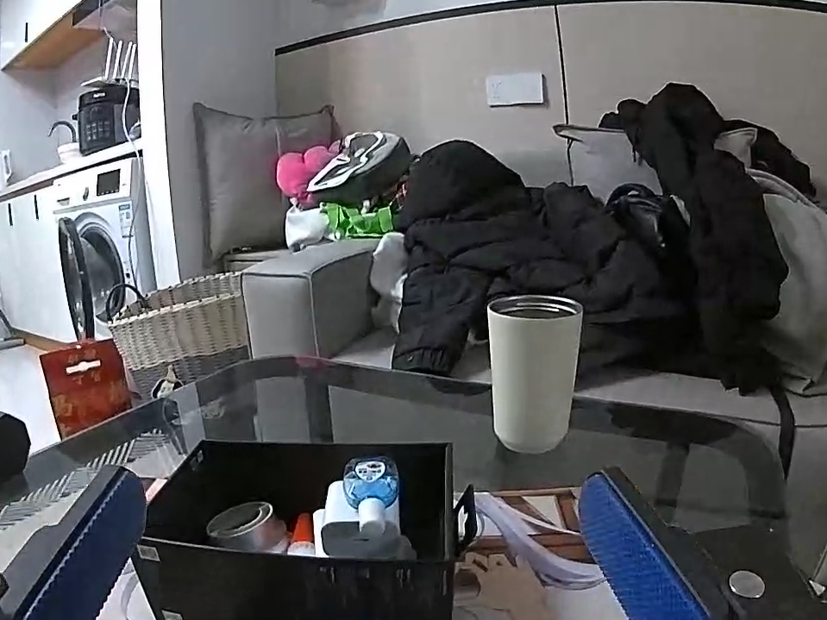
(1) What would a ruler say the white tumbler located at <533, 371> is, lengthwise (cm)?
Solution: 14 cm
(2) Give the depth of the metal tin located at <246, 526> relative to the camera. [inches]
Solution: 13 in
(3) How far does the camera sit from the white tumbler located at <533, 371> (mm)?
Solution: 422 mm
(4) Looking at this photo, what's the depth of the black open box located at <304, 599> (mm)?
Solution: 238 mm
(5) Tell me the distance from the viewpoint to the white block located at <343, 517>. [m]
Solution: 0.27 m
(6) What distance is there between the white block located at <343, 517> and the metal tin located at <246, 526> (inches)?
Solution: 4 in
